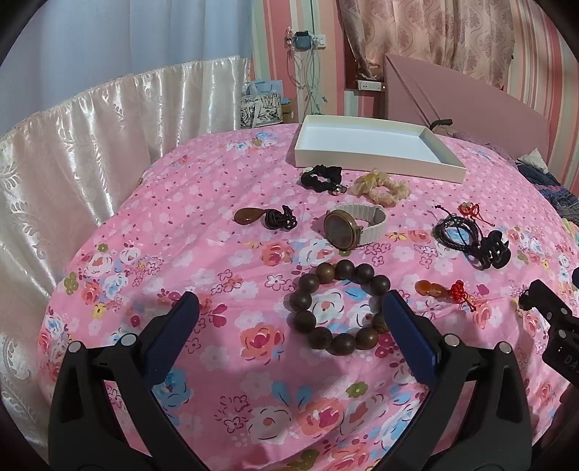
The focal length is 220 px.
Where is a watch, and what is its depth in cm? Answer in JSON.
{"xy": [344, 234], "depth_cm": 22.9}
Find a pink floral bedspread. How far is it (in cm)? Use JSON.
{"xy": [252, 399], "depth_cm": 13.2}
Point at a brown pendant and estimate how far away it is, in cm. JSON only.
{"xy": [244, 216], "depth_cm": 28.4}
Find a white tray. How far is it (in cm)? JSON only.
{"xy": [350, 142], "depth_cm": 45.2}
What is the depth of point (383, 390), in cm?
12.7
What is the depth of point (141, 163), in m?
0.41
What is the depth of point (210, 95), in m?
0.64
